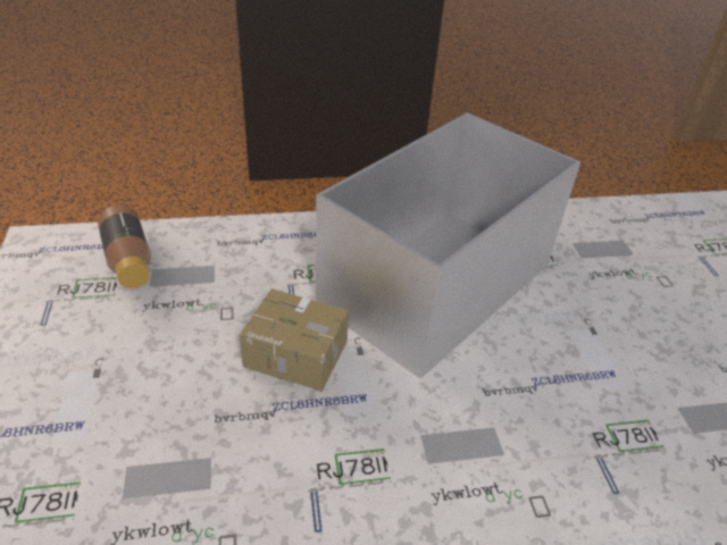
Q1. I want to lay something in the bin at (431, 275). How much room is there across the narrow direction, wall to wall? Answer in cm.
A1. 12.7

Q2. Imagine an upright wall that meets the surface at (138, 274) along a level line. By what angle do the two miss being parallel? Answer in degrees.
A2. 0

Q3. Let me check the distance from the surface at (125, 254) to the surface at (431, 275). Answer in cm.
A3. 30.9

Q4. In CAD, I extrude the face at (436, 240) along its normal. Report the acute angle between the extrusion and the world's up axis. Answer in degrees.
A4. 0

